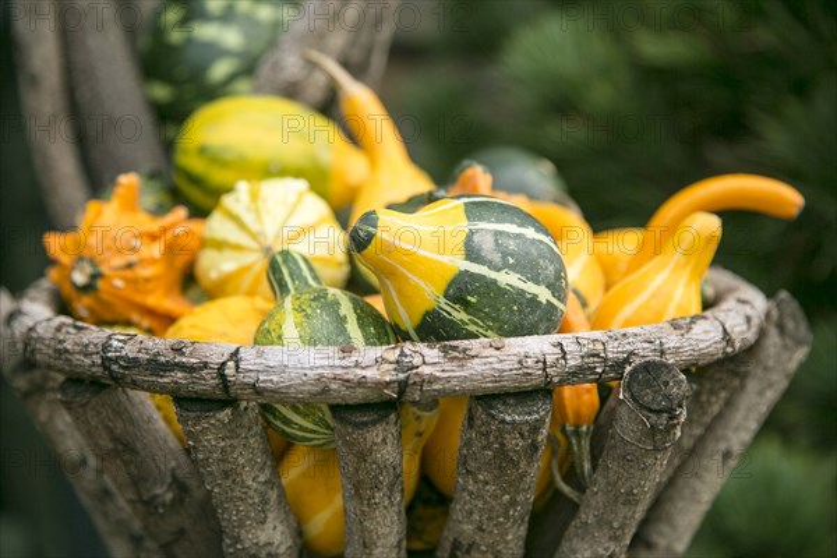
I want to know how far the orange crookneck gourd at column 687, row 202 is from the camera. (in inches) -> 31.5 in
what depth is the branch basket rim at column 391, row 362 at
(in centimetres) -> 61.1 cm
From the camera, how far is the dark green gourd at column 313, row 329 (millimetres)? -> 662 mm
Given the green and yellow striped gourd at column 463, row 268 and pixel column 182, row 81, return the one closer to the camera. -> the green and yellow striped gourd at column 463, row 268
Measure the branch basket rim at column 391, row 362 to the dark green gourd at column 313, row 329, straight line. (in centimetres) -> 6.6 cm
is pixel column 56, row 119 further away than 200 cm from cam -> nope
